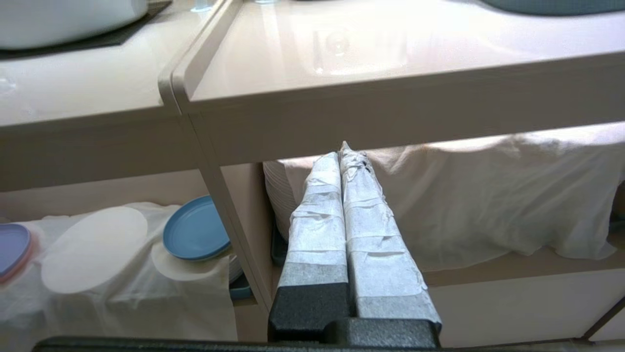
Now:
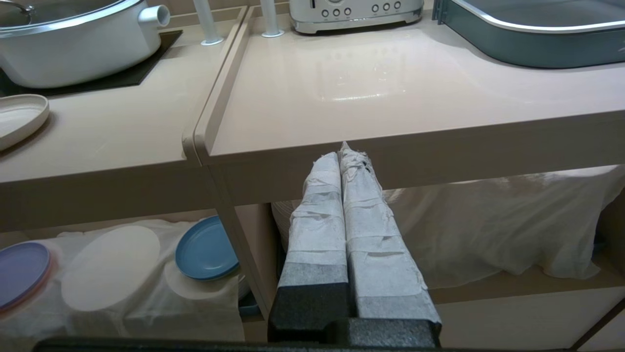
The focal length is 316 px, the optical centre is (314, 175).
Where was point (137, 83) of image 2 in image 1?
[119, 43]
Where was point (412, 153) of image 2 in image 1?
[418, 99]
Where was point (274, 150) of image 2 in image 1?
[262, 94]
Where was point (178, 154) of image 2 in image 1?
[155, 101]
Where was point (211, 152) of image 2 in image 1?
[191, 97]
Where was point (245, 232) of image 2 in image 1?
[234, 200]
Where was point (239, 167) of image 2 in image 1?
[224, 116]
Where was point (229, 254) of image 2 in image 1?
[220, 234]
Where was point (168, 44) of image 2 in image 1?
[155, 12]
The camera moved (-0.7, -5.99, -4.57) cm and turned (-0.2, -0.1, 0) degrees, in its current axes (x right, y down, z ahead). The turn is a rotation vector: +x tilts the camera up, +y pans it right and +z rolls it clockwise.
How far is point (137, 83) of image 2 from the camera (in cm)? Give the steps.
In image 1: (119, 43)
Lens distortion: small
Without the rotation = (119, 43) rotated by (0.2, 0.1, 0) degrees = (119, 42)
Parallax in y = 42 - 83 = -41 px
Pixels from centre = 42 - 175 = -133 px
Depth = (focal length * move down - pixels from centre * move ahead) / parallax = (316 * (-5.99) - (-133) * (-4.57)) / (-41) = (-1892.84 - 607.81) / (-41) = -2500.65 / (-41) = 61.0 cm
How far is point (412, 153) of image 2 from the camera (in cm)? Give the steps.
In image 1: (418, 99)
Lens distortion: small
Without the rotation = (418, 99) rotated by (0.2, 0.1, 0) degrees = (419, 98)
Parallax in y = 98 - 153 = -55 px
Pixels from centre = 98 - 175 = -77 px
Depth = (focal length * move down - pixels from centre * move ahead) / parallax = (316 * (-5.99) - (-77) * (-4.57)) / (-55) = (-1892.84 - 351.89) / (-55) = -2244.73 / (-55) = 40.8 cm
